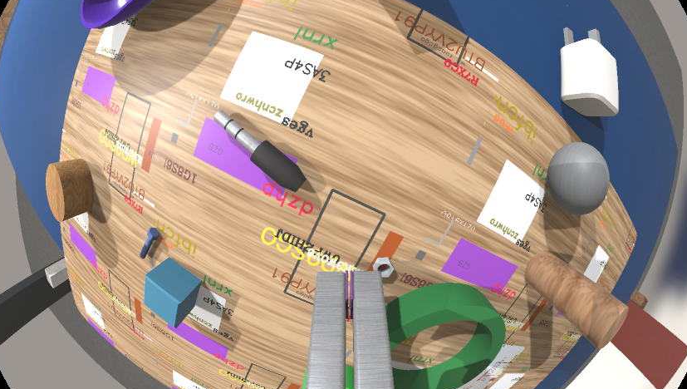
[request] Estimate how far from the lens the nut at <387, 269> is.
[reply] 13 cm
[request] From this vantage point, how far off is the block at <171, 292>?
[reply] 11 cm
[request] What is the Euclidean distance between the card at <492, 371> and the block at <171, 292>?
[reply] 27 cm
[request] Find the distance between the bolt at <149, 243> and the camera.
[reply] 12 cm
